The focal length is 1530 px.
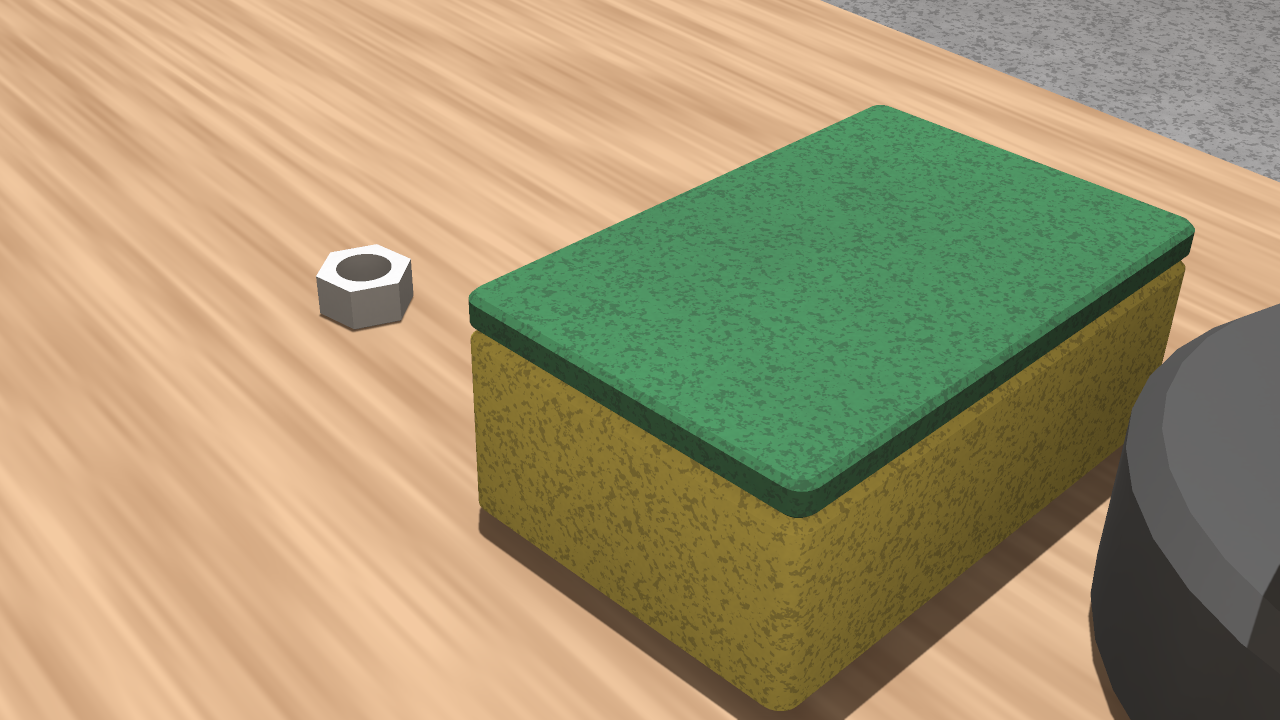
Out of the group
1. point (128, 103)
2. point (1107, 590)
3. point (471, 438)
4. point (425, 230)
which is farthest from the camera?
point (128, 103)

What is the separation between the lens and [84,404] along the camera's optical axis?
26.7 centimetres

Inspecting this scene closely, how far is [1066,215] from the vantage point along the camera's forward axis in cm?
24.6

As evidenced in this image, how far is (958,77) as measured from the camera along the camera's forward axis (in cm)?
39.6

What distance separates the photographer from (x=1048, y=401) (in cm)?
22.8

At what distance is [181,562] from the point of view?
233mm

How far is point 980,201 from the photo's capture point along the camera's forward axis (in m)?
0.249

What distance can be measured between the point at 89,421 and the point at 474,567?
0.258ft

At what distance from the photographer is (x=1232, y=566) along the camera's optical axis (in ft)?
0.603

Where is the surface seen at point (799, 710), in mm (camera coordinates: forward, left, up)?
(210, -22, -48)

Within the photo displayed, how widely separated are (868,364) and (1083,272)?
44 millimetres

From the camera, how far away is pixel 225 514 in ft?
0.797

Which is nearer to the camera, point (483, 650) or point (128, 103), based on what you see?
point (483, 650)

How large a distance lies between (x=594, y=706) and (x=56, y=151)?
21.2cm

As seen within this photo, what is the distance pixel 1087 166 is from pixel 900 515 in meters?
0.175

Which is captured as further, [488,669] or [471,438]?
[471,438]

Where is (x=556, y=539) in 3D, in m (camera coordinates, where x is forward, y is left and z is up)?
(0.230, 0.013, -0.027)
